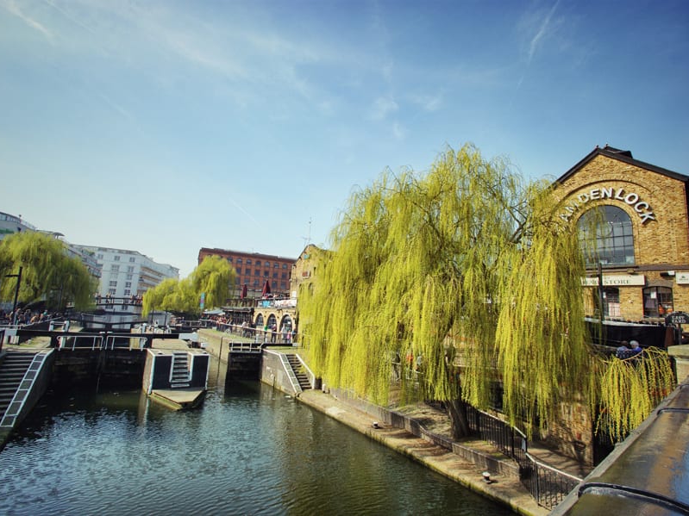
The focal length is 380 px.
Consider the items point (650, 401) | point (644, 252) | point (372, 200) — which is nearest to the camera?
point (650, 401)

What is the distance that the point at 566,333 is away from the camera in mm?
9999

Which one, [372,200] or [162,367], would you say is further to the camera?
[162,367]

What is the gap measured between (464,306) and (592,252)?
4017mm

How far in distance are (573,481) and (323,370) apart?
29.1 feet

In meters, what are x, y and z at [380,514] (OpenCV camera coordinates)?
(0.91, 6.46, 9.65)

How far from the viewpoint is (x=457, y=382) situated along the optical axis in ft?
39.8

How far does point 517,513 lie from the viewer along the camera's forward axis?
374 inches

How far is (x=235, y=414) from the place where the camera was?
1841 cm

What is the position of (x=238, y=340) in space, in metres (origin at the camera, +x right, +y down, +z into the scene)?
(-9.44, 7.38, 34.02)

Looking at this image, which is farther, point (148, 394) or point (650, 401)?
point (148, 394)

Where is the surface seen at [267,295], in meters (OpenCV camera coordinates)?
(-10.57, 5.12, 52.72)

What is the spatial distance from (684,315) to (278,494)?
1408cm

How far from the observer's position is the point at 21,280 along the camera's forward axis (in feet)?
117

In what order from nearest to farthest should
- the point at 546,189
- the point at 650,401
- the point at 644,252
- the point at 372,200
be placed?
the point at 650,401
the point at 546,189
the point at 372,200
the point at 644,252

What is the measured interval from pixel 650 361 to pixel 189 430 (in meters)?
15.8

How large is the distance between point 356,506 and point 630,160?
65.8 feet

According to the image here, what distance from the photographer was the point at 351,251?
44.8ft

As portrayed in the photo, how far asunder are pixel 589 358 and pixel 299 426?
457 inches

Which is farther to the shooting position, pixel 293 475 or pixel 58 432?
pixel 58 432

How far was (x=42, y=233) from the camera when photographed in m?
41.1

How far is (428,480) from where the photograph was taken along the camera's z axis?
11481mm

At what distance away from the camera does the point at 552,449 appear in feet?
41.1
